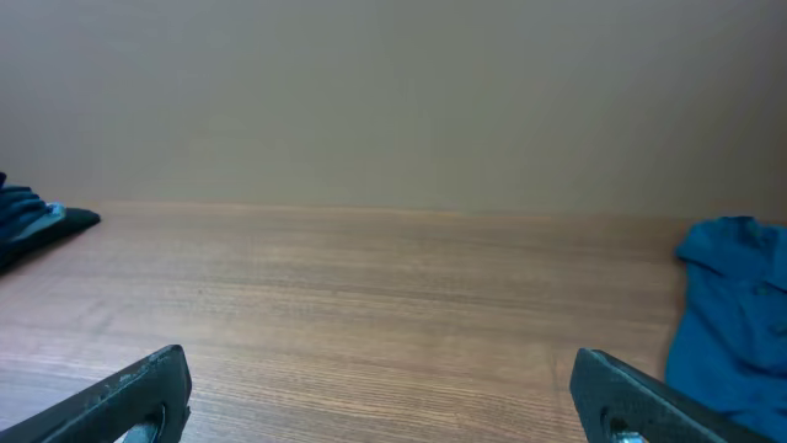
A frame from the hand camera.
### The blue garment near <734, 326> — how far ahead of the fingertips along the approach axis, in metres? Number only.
0.20

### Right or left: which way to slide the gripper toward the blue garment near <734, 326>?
right

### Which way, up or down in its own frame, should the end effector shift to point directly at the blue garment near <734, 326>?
down

